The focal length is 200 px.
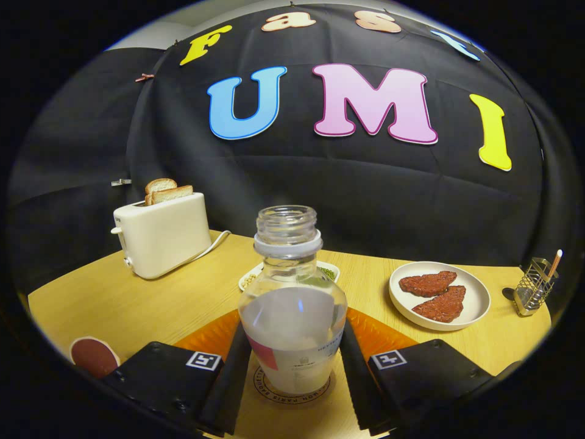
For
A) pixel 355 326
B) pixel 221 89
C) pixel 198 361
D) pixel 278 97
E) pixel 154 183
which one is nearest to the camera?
pixel 198 361

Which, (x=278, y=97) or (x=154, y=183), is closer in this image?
(x=154, y=183)

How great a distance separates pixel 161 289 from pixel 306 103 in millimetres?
643

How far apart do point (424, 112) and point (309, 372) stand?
0.648 metres

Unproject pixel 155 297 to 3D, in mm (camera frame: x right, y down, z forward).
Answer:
(-256, 161, 279)

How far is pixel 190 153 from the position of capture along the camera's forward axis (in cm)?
66.5

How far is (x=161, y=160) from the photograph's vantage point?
2.399 ft

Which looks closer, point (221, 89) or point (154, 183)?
point (154, 183)

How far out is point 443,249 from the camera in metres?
0.454

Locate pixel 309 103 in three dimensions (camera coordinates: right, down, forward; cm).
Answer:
(4.5, -38.6, 48.7)

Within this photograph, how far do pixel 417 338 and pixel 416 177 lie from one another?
1.441 ft

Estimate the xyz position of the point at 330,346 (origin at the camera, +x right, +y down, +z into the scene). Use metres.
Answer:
(0.021, 0.081, 0.089)

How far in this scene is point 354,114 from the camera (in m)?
0.457

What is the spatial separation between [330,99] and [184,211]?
51.1 centimetres

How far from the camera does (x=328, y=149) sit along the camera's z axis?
0.506m

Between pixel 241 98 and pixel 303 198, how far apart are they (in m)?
0.458

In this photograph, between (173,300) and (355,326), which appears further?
(173,300)

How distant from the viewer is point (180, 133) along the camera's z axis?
663mm

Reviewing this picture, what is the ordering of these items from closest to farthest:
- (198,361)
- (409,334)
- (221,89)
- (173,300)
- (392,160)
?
(198,361), (409,334), (173,300), (392,160), (221,89)

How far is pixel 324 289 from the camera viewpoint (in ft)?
0.319

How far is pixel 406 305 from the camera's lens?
9.47 inches

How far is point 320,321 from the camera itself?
0.087 m

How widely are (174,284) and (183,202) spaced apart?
20.0 cm
